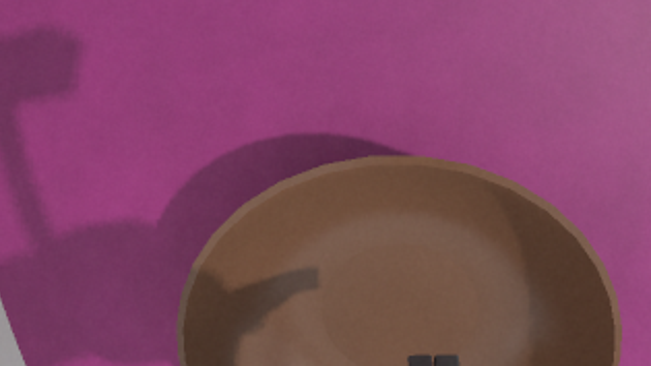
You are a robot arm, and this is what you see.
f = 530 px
Prompt: how far away is the surface at (356, 73) from the camera in this shot
A: 11.0 centimeters
B: 5.5 centimeters
C: 22.0 centimeters
Response: C

Prompt: Quick sanity check: the surface at (170, 11) more than 40 centimeters out from the camera?
A: No
B: Yes
Response: A

Prompt: Is the bowl @ (379, 294) less than 10 centimeters out from the lens?
A: No
B: Yes
Response: A

Prompt: In this image, is the surface at (50, 123) over 10 centimeters away from the camera?
A: No
B: Yes
Response: B

Prompt: Is the camera closer to the surface at (337, 331) than to the surface at (602, 282)?
A: Yes
B: No
Response: B

Prompt: Give me the depth of the surface at (100, 7).
A: 6.9 centimeters
B: 22.5 centimeters
C: 12.5 centimeters
D: 40.7 centimeters
Response: B

